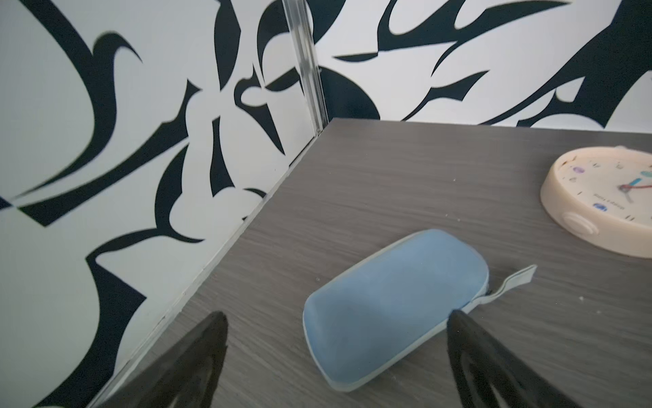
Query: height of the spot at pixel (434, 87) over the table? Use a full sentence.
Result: Measured up from the table, the spot at pixel (434, 87) is at 59 mm.
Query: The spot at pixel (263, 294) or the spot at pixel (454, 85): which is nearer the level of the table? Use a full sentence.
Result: Of the spot at pixel (263, 294) and the spot at pixel (454, 85), the spot at pixel (263, 294) is lower.
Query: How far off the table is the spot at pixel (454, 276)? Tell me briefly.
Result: The spot at pixel (454, 276) is 36 mm above the table.
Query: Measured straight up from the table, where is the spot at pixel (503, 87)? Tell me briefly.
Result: The spot at pixel (503, 87) is 57 mm above the table.
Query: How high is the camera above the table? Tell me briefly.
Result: The camera is 241 mm above the table.
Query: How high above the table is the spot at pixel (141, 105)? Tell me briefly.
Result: The spot at pixel (141, 105) is 179 mm above the table.
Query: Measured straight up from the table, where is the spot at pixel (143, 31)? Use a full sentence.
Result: Relative to the table, the height of the spot at pixel (143, 31) is 238 mm.
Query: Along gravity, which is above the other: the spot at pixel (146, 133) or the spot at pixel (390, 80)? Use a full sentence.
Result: Of the spot at pixel (146, 133) and the spot at pixel (390, 80), the spot at pixel (146, 133) is higher.
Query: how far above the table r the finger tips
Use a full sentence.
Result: To bring its tips level with the table, the hand must descend 143 mm.
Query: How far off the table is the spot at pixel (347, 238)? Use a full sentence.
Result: Measured up from the table, the spot at pixel (347, 238) is at 0 mm.
